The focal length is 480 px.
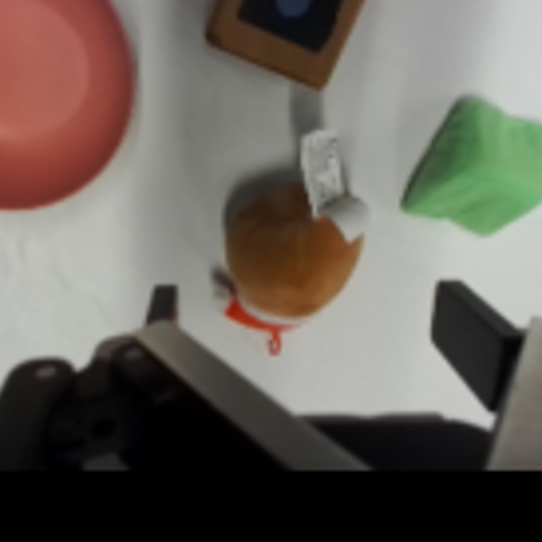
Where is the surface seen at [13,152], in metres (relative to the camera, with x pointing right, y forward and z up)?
(-0.189, 0.327, 0.087)

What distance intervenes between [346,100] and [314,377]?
25.3 cm

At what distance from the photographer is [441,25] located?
342 mm

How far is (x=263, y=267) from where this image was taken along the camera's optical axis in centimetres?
33.1

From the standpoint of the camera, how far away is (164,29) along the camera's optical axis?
12.40 inches

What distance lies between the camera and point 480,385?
5.31 inches

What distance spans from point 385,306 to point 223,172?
19.0cm

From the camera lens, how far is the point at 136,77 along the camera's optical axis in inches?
12.83

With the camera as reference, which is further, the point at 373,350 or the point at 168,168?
the point at 373,350

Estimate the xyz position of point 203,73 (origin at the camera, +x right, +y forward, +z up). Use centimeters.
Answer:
(-4.8, 33.2, 14.3)

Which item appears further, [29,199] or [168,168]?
[168,168]

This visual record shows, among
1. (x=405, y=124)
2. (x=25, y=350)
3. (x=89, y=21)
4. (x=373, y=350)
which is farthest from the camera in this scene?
(x=373, y=350)

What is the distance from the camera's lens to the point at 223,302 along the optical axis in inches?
16.42

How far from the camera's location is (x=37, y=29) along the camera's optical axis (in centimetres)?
30.0

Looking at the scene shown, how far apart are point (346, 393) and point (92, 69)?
36.3 cm

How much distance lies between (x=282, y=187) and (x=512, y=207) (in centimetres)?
16.5

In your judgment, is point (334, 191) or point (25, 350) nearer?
point (334, 191)

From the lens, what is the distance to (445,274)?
436mm

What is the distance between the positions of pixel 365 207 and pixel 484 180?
91mm

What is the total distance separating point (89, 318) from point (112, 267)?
0.055 meters

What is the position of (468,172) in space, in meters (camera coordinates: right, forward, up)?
(0.134, 0.342, 0.069)

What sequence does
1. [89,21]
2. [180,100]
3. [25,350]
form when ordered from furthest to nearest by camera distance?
[25,350] > [180,100] > [89,21]

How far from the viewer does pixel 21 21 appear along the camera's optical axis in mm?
296
